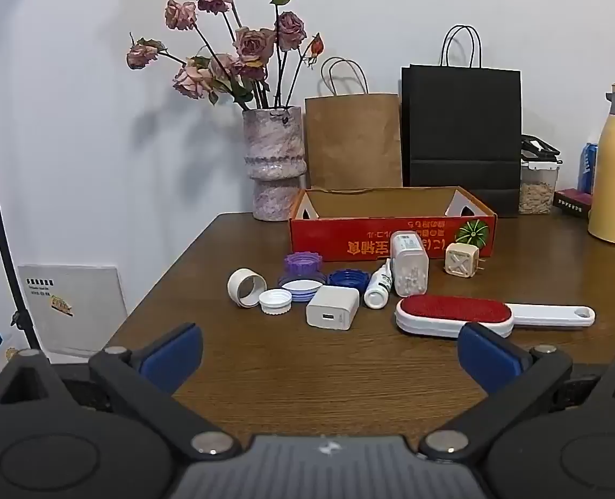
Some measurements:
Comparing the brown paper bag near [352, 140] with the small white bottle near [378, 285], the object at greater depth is the brown paper bag.
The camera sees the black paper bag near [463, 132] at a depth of 30 inches.
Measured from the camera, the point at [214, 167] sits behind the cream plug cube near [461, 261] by 16 inches.
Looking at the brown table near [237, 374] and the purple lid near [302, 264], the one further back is the purple lid.
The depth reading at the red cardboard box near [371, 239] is 24 inches.
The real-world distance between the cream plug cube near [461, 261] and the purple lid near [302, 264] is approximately 9 inches.
